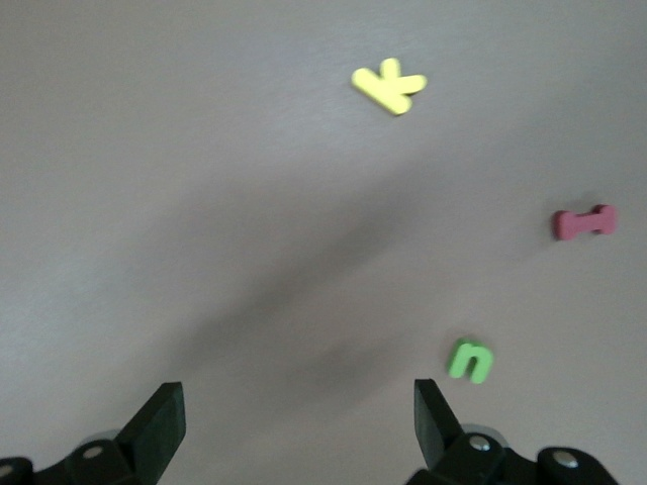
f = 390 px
how far away is pixel (518,365) from the camera in this shot
No need to be exact.
=> 0.25 metres
In this picture, how far from the camera is pixel (53,158)? No need to be exact.
=> 0.21 metres
From the camera, how far is pixel (593,144)? No need to be exact.
=> 0.22 metres
Which is closer to where the photo was taken from, pixel (33,301) or pixel (608,457)?
=> pixel (33,301)
From the camera, how far is pixel (79,196)? No need to be exact.
=> 0.22 metres
If I drew a straight line from pixel (593,144) to pixel (79,196), how long would it be? No need to be exact.
=> 0.29 metres
So how far away from us is pixel (445,347) in this picture? No need to be exact.
=> 0.24 metres
